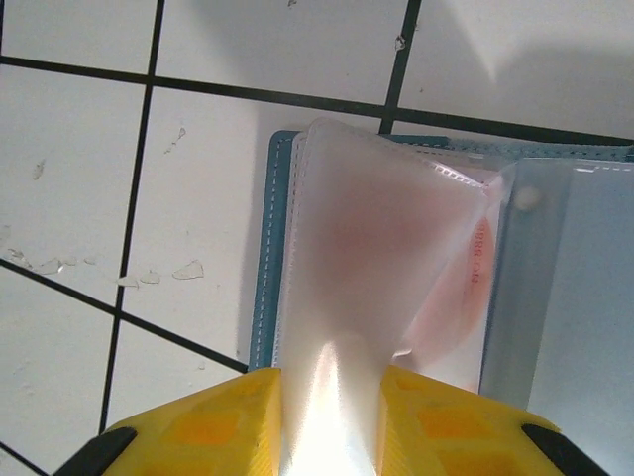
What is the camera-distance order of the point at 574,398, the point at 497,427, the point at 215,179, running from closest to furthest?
the point at 497,427
the point at 574,398
the point at 215,179

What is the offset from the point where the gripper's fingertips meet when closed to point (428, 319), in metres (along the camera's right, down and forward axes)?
(0.030, -0.012, 0.020)

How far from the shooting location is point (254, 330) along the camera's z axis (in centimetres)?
14.2

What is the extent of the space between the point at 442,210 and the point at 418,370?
48 mm

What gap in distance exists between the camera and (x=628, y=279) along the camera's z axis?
98mm

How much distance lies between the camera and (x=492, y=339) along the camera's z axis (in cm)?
11.0

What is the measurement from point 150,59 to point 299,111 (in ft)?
0.235

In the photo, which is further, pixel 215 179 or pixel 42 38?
pixel 42 38

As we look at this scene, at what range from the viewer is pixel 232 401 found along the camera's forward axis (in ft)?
0.239

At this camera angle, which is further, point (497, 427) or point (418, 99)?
point (418, 99)

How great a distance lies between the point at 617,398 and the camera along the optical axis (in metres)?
0.098

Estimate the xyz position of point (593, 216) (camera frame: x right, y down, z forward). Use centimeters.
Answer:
(7.2, -0.7, 10.1)

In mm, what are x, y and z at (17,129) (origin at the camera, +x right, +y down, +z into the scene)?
(-147, -55, 190)

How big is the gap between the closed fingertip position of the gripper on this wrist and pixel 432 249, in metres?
0.045

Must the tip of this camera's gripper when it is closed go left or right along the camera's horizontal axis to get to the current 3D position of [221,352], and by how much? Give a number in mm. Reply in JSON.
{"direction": "left", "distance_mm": 39}

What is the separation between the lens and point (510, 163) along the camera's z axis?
106mm

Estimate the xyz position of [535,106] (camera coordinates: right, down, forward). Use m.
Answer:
(0.060, -0.037, 0.107)

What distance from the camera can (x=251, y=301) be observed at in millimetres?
145

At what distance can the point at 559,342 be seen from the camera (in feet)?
0.337

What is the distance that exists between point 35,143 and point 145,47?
78 millimetres

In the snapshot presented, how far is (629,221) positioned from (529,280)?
1.09 inches

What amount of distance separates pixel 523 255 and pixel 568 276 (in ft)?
0.039

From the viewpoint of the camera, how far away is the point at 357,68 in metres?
0.125

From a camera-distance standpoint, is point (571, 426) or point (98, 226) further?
point (98, 226)

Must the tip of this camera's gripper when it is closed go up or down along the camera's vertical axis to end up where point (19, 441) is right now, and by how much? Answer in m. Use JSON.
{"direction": "down", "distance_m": 0.071}

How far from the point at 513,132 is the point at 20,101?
0.712ft

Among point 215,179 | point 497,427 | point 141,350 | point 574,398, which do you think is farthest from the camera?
point 141,350
